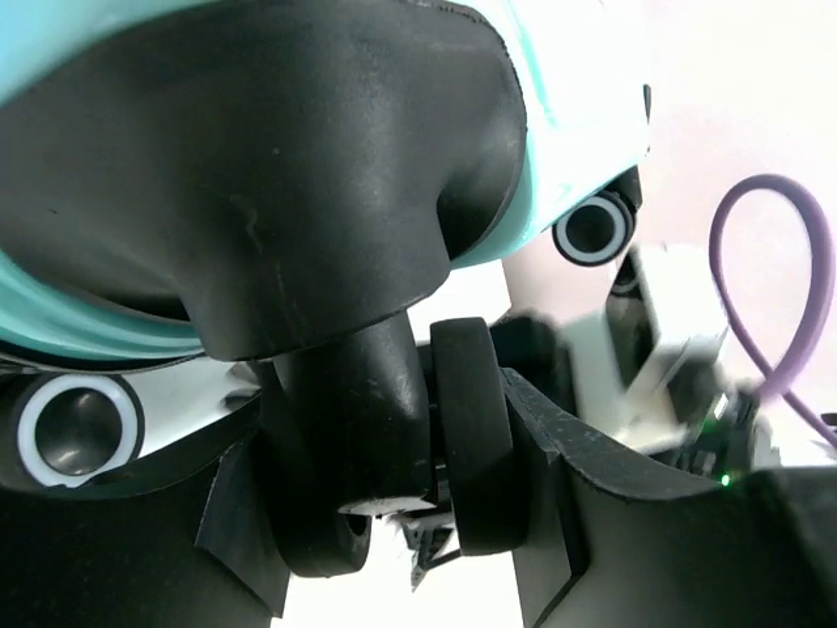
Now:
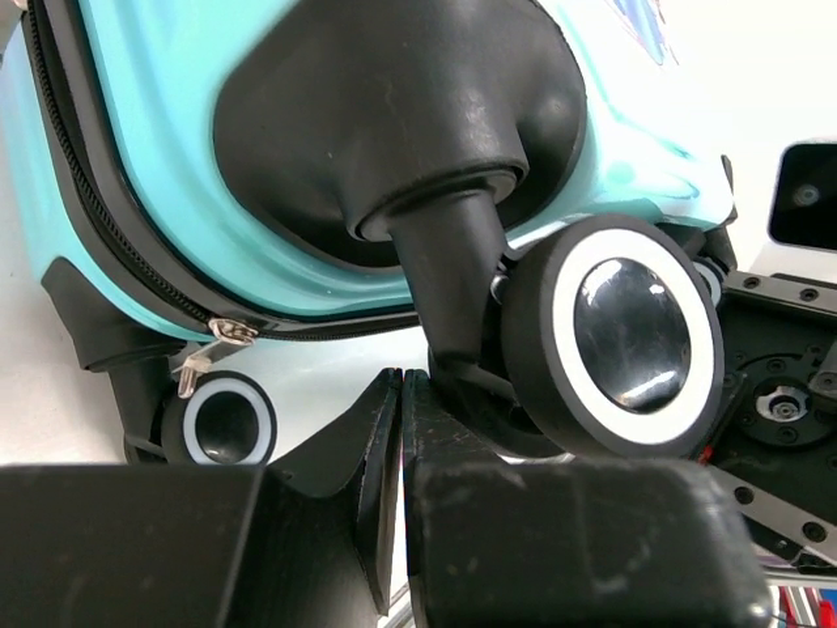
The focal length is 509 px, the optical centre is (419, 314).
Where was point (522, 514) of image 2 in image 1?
on the gripper
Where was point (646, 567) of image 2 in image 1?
on the gripper
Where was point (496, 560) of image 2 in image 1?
on the gripper
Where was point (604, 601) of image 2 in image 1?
on the gripper
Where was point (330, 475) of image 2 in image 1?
on the gripper
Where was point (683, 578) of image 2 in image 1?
on the gripper
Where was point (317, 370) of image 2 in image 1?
hidden
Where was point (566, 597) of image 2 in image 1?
on the gripper
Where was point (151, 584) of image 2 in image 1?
on the gripper
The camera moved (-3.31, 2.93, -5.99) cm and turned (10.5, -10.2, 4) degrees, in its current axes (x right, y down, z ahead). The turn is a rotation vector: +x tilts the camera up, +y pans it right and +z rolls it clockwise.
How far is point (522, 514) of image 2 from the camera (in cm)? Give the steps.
Match in image 1: it moves with the camera, so can't triangulate
Estimated depth ~ 3.1 cm
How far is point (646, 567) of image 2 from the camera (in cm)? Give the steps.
Match in image 1: it moves with the camera, so can't triangulate
Estimated depth ~ 2.9 cm
